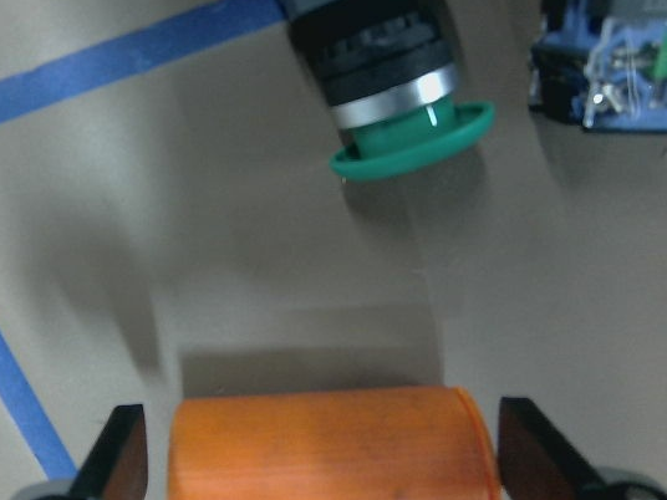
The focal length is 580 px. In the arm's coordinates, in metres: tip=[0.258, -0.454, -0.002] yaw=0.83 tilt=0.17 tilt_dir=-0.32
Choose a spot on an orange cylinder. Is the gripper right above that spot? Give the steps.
Orange cylinder: pixel (331, 448)
Spot straight below the gripper: (316, 414)
Gap right in the picture ≈ 0.002 m
Gap up in the picture ≈ 0.003 m
Picture right, in the arm's axes = (cos(yaw), sin(yaw)) = (cos(0.83), sin(0.83)) = (0.675, 0.738)
Picture up, in the arm's axes = (-sin(yaw), cos(yaw)) = (-0.738, 0.675)
Move = gap right · picture right + gap up · picture up = 0.002 · (0.675, 0.738) + 0.003 · (-0.738, 0.675) = (-0.001, 0.004) m
New position = tip + move = (0.258, -0.454) + (-0.001, 0.004) = (0.257, -0.450) m
Distance to move = √((-0.001)² + 0.004²) = 0.004 m
Lined up (within 0.02 m)? 0.004 < 0.02, so yes
